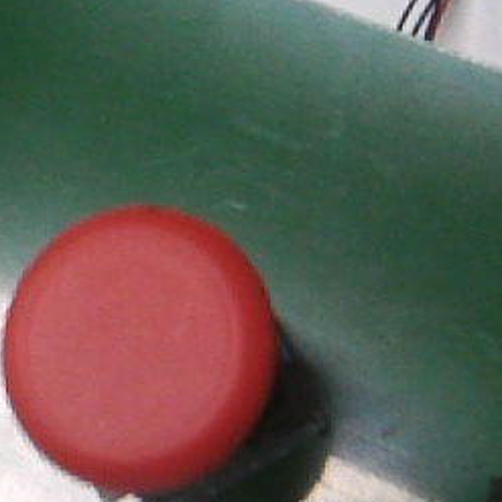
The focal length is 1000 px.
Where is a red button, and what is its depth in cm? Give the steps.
Location: (141, 338)
Opposite edges: (77, 475), (203, 222)
Apparent size = sqrt((203 - 77)**2 + (475 - 222)**2) = 283 px
Physical size ~ 3.6 cm
Depth = focal length * physical size / apparent size = 1000 * 3.6 / 283 = 12.7 cm
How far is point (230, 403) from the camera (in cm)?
12.0
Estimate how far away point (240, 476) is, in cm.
17.9
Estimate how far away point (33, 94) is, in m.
0.225
